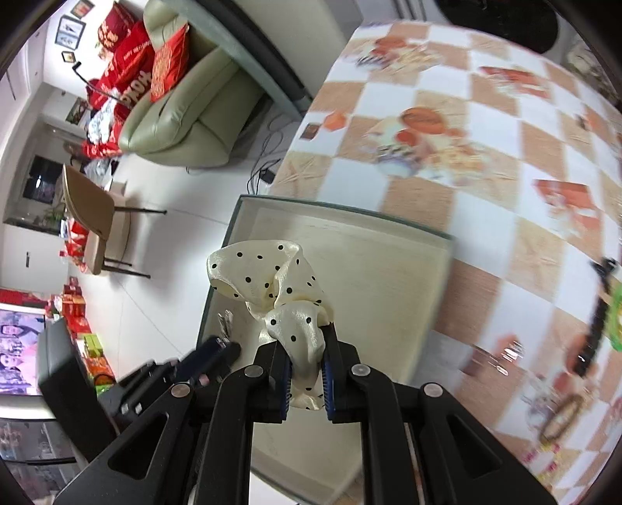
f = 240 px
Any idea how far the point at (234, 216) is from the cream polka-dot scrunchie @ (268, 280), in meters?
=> I get 0.163 m.
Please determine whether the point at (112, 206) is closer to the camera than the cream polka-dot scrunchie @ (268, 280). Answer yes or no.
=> no
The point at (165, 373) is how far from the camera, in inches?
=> The camera is 6.3 in from the point at (165, 373).
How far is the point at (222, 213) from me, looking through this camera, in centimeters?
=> It's about 110.3 cm away.
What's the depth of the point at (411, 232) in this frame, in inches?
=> 7.0 in, roughly.
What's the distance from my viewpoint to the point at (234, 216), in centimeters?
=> The depth is 24.9 cm.
